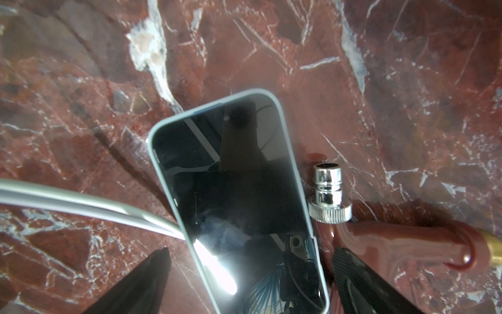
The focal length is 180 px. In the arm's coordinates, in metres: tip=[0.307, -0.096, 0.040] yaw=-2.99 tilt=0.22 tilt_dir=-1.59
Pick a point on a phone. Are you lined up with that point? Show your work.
Phone: at (238, 195)
Where the gripper would land: (249, 238)
Error right in the picture ≈ -0.007 m
Error up in the picture ≈ 0.026 m
Picture right, in the arm's axes = (cos(yaw), sin(yaw)) = (cos(-2.99), sin(-2.99)) = (-0.989, -0.151)
Picture up, in the arm's axes = (-sin(yaw), cos(yaw)) = (0.151, -0.989)
Move = error right × picture right + error up × picture up = -0.007 × (-0.989, -0.151) + 0.026 × (0.151, -0.989) = (0.011, -0.025) m
New position = tip + move = (0.307, -0.096) + (0.011, -0.025) = (0.318, -0.121) m
Distance to move = √(0.011² + (-0.025)²) = 0.027 m
Lined up (within 0.02 m)? 0.027 ≥ 0.02, so no
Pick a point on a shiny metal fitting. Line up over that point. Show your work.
Shiny metal fitting: at (327, 193)
Where the gripper would land: (249, 238)
Error right in the picture ≈ 0.043 m
Error up in the picture ≈ 0.029 m
Picture right, in the arm's axes = (cos(yaw), sin(yaw)) = (cos(-2.99), sin(-2.99)) = (-0.989, -0.151)
Picture up, in the arm's axes = (-sin(yaw), cos(yaw)) = (0.151, -0.989)
Move = error right × picture right + error up × picture up = 0.043 × (-0.989, -0.151) + 0.029 × (0.151, -0.989) = (-0.038, -0.035) m
New position = tip + move = (0.307, -0.096) + (-0.038, -0.035) = (0.269, -0.131) m
Distance to move = √((-0.038)² + (-0.035)²) = 0.052 m
Lined up before the move (within 0.02 m)? 0.052 ≥ 0.02, so no
